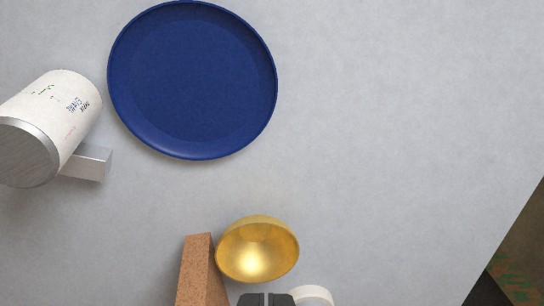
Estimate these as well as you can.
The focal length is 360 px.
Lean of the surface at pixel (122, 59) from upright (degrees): 67
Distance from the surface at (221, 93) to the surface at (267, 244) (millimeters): 234
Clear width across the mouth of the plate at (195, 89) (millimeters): 172
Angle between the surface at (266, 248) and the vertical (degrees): 49
